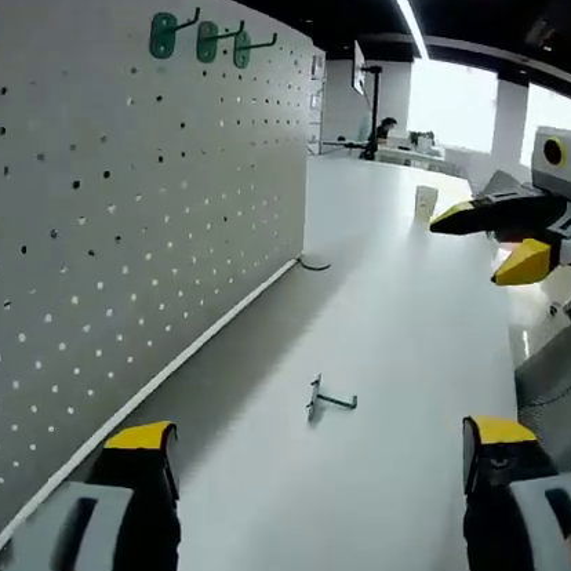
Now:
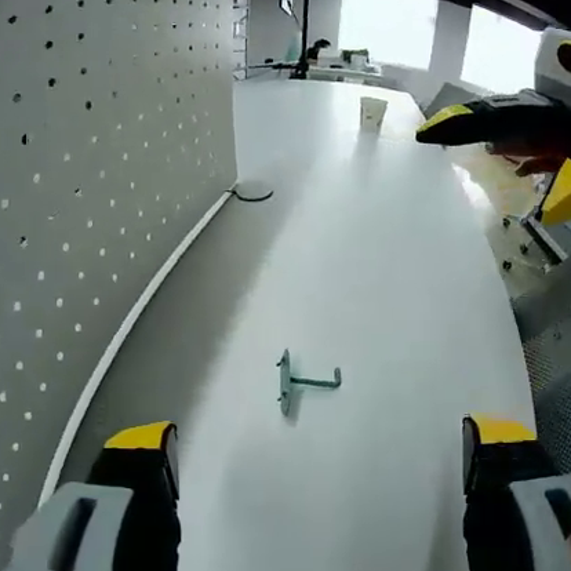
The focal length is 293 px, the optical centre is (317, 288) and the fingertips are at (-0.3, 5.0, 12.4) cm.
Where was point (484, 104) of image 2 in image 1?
[487, 200]
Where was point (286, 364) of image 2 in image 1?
[317, 384]
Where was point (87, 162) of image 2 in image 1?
[180, 226]
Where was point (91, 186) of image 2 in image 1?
[180, 244]
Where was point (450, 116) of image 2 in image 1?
[456, 211]
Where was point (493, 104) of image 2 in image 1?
[494, 199]
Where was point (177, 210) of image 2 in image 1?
[243, 273]
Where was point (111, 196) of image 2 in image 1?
[193, 254]
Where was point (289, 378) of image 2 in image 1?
[317, 395]
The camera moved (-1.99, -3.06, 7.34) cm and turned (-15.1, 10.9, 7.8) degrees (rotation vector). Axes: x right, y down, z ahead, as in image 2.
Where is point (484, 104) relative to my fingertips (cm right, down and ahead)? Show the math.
Same point in image 1: (487, 200)
Lens distortion: too large to triangulate
Depth ≈ 15.6 cm
Right of the camera ≈ 12.2 cm
Down from the camera ≈ -13.5 cm
Offset = (right, down, depth) - fingertips = (12.2, -13.5, 15.6) - (-0.3, 5.0, 12.4) = (12.5, -18.5, 3.2) cm
Would the fingertips close on that exact spot? no
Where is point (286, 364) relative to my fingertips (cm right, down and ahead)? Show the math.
Same point in image 1: (317, 384)
Lens distortion: small
With the camera's turn undone = (317, 384) rotated by (15.1, -10.9, -7.8) degrees = (269, 307)
Shift in y = 307 - 364 = -57 px
Pixels from centre = 307 - 288 = 19 px
Depth = (focal length * move down - pixels from centre * move ahead) / shift = (293 * (-3.06) - 19 * 7.34) / (-57) = (-896.58 - 139.46) / (-57) = -1036.04 / (-57) = 18.2 cm
Right of the camera ≈ -2.0 cm
Down from the camera ≈ 4.9 cm
Offset = (right, down, depth) - fingertips = (-2.0, 4.9, 18.2) - (-0.3, 5.0, 12.4) = (-1.7, -0.1, 5.8) cm
Would the fingertips close on that exact spot? no
